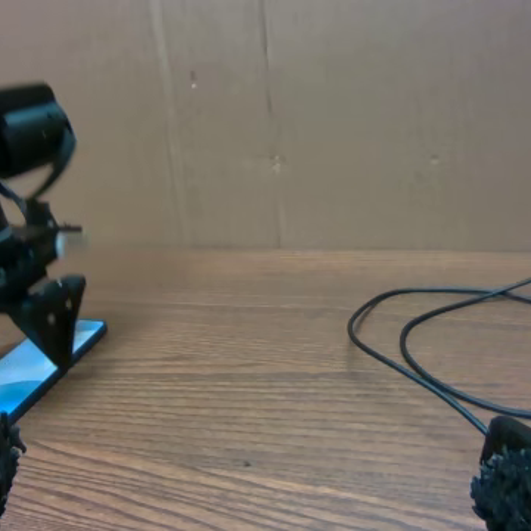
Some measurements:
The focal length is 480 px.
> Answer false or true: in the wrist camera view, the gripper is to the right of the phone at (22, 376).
True
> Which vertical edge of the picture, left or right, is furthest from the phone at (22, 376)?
Right
